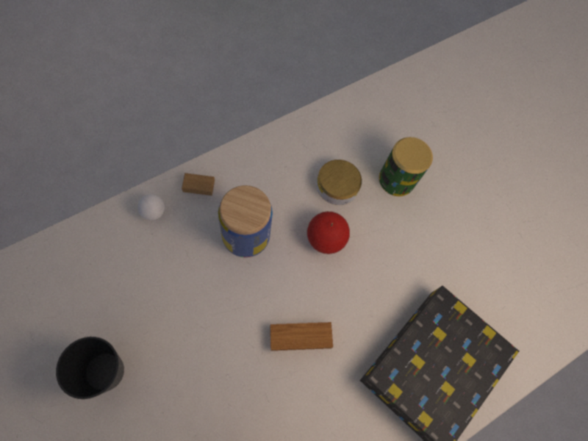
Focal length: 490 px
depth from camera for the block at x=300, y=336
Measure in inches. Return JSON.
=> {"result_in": 32.8}
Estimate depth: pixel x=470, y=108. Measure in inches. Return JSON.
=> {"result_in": 41.7}
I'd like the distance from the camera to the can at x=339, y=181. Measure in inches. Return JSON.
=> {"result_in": 36.6}
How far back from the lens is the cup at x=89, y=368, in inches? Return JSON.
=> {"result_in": 31.6}
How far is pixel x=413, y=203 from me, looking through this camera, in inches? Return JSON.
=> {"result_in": 38.0}
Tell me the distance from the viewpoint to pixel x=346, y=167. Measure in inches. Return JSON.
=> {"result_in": 37.1}
